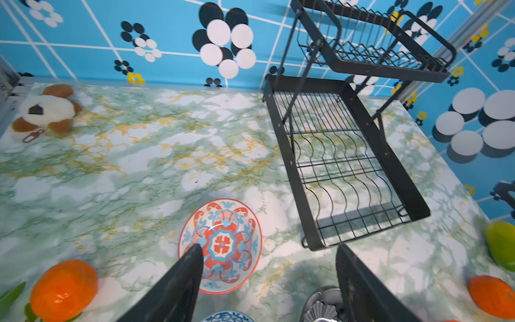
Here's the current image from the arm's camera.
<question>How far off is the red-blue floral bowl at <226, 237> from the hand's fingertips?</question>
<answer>approx 252 millimetres</answer>
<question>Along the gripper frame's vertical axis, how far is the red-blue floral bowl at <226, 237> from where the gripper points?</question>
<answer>down: 183 millimetres</answer>
